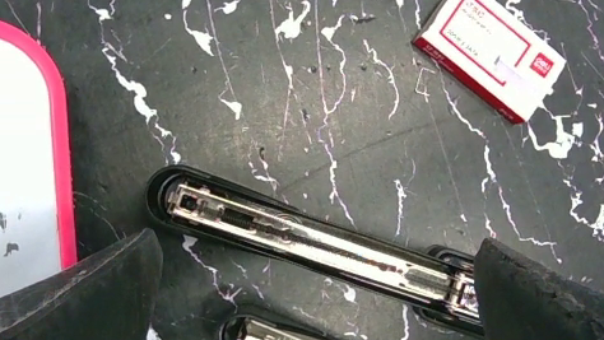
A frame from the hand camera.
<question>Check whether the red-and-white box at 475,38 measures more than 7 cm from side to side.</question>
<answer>No</answer>
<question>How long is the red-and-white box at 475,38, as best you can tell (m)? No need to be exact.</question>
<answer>0.07 m</answer>
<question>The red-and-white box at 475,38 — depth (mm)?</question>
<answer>267 mm</answer>
